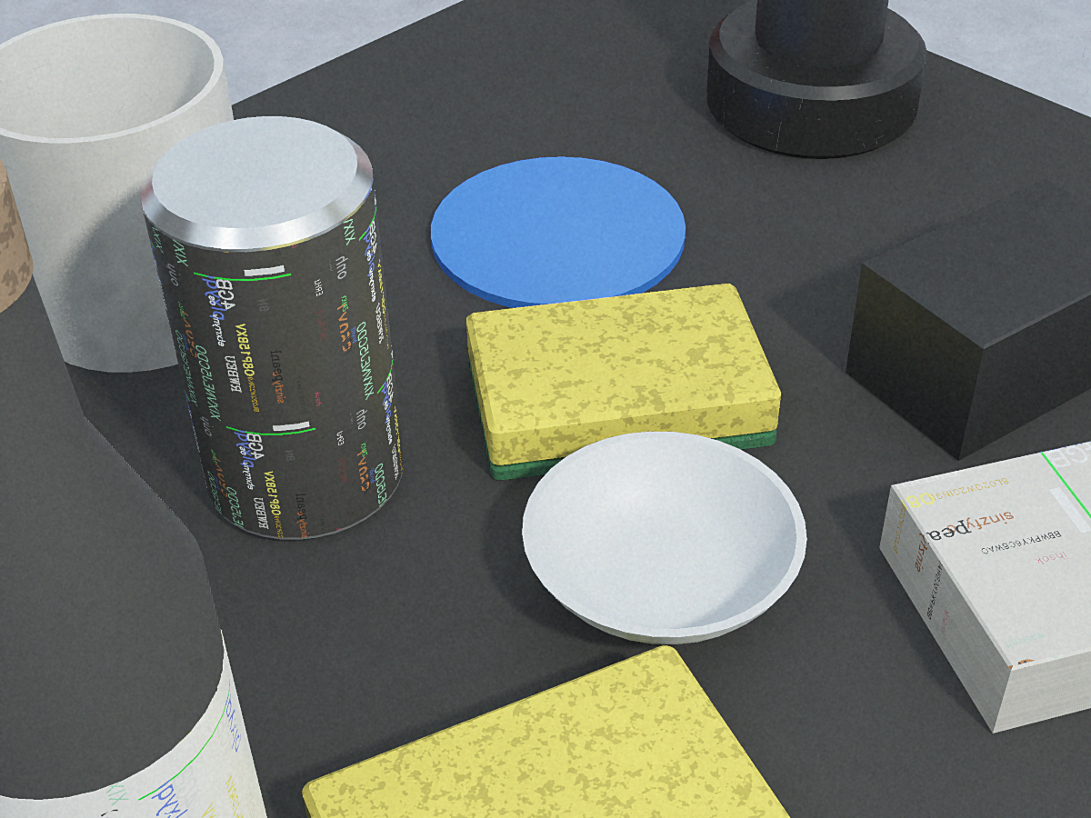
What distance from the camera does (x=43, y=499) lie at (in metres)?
0.260

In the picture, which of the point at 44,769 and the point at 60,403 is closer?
the point at 60,403

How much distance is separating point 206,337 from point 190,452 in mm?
98

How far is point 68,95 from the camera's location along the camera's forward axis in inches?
22.50

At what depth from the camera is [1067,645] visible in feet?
1.375

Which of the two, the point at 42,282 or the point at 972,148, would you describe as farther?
the point at 972,148

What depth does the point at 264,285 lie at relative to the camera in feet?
1.384

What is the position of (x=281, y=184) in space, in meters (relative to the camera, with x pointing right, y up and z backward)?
(-0.074, 0.063, -0.429)

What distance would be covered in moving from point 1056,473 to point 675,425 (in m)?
0.121

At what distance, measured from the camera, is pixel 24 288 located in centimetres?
24.1

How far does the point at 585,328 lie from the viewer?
53.5cm

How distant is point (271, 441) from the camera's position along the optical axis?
0.460 meters

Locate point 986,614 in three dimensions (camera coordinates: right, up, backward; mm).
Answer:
(123, -58, -428)

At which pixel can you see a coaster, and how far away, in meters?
(557, 232), 0.613 meters

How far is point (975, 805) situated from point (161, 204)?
277 mm

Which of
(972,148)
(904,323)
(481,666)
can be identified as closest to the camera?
(481,666)

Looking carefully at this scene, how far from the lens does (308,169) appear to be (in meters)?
0.435

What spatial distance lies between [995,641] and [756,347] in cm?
14.4

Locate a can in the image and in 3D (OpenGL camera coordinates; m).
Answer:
(279, 322), at (-0.075, 0.024, -0.431)
